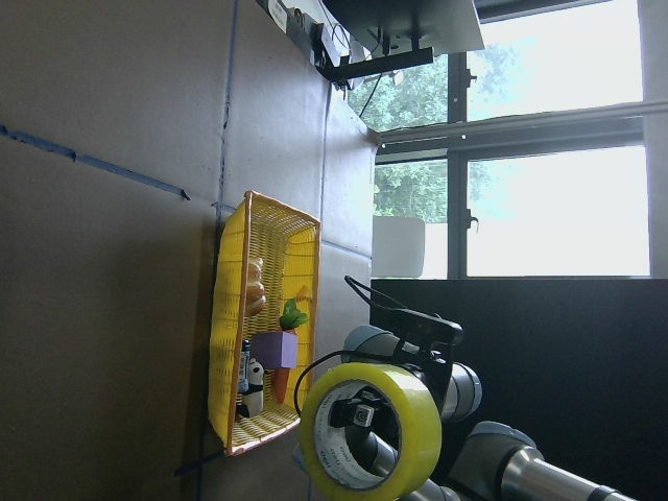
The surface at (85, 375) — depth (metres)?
0.545 metres.
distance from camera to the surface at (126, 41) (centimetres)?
61.1 centimetres.
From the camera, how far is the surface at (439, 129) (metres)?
1.417 metres.
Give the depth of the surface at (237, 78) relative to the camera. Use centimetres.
84.0 centimetres.
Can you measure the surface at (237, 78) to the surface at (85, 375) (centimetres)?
54.1 centimetres.
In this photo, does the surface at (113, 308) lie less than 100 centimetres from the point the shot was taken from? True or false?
True.
